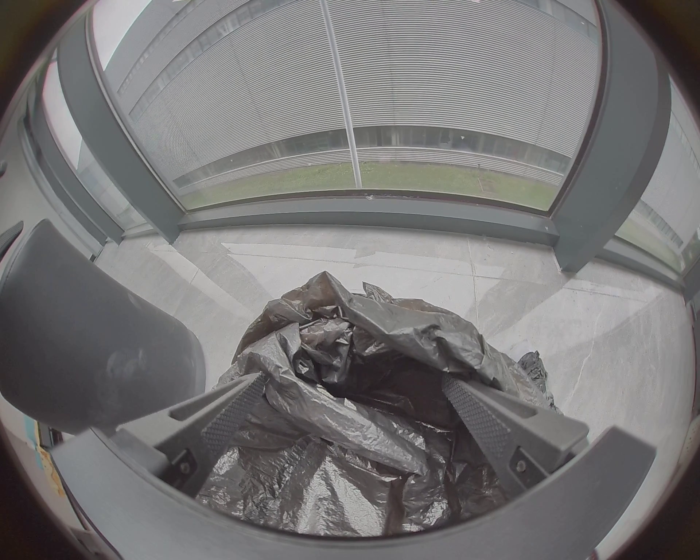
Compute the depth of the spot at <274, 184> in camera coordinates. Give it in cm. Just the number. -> 51.3
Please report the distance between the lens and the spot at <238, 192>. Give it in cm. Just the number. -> 55.8
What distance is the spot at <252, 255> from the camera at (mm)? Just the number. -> 488
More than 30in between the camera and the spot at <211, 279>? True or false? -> false
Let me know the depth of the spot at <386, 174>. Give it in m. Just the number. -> 0.421
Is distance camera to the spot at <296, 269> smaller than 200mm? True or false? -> false
